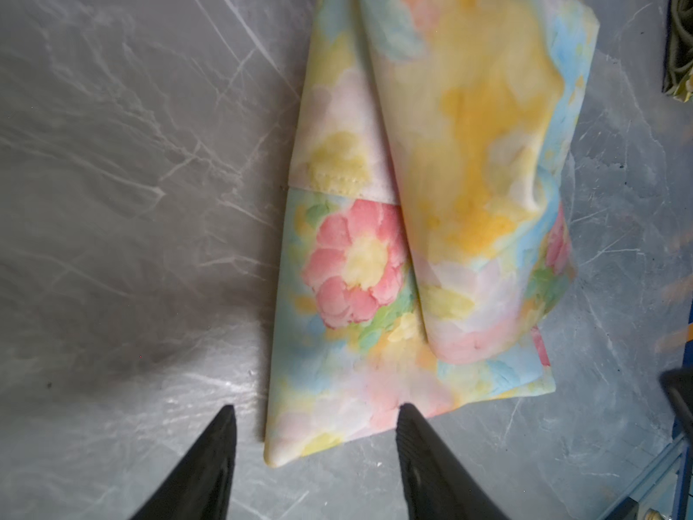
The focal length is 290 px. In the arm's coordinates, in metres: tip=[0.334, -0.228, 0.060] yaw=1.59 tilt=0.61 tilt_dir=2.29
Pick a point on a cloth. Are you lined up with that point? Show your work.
Cloth: at (397, 87)
Spot straight below the gripper: (291, 383)
Gap right in the picture ≈ 0.026 m
Gap up in the picture ≈ 0.102 m
Picture right, in the arm's axes = (cos(yaw), sin(yaw)) = (cos(1.59), sin(1.59)) = (-0.019, 1.000)
Picture up, in the arm's axes = (-sin(yaw), cos(yaw)) = (-1.000, -0.019)
Move = gap right × picture right + gap up × picture up = 0.026 × (-0.019, 1.000) + 0.102 × (-1.000, -0.019) = (-0.102, 0.024) m
New position = tip + move = (0.334, -0.228) + (-0.102, 0.024) = (0.232, -0.204) m
Length of the move = √((-0.102)² + 0.024²) = 0.105 m
Lined up (within 0.02 m)? 0.105 ≥ 0.02, so no
